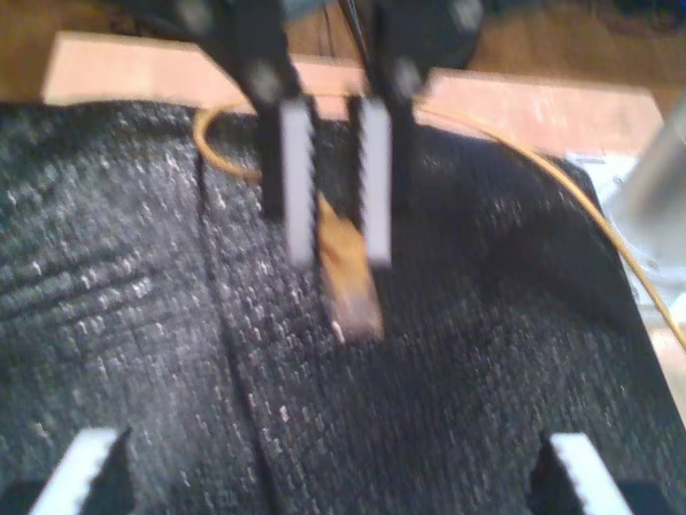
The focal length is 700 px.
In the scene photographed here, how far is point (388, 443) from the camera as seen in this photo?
41.3 cm

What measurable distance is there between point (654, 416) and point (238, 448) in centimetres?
26.9

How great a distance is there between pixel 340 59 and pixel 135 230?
1697mm

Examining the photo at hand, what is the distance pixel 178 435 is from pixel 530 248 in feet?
0.95

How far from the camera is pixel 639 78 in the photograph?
2307 mm

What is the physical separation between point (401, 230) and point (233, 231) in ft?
0.40

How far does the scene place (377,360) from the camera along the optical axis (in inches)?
17.47

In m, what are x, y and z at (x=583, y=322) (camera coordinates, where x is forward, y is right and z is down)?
(0.495, 0.169, 0.046)

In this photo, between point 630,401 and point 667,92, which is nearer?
point 630,401

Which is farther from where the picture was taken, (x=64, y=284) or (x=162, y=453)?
(x=64, y=284)

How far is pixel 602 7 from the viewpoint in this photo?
8.299 ft

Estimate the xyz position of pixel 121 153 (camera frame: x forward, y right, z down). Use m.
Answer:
(0.496, -0.155, -0.073)

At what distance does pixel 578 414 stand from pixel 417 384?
0.11 m

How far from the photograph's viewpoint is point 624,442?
444 mm

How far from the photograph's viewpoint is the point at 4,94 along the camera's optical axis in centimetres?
173.7

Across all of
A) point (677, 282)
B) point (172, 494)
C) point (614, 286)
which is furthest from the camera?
point (677, 282)

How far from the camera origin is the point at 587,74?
2279 mm

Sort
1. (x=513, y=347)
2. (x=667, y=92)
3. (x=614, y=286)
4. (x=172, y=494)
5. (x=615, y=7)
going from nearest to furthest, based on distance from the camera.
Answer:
(x=172, y=494)
(x=513, y=347)
(x=614, y=286)
(x=667, y=92)
(x=615, y=7)

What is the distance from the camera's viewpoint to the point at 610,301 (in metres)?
0.51

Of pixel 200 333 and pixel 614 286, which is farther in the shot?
pixel 614 286

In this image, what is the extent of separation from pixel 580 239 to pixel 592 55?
202.3 centimetres

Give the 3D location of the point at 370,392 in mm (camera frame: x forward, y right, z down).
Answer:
(430, 17, 83)

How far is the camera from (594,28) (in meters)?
2.44
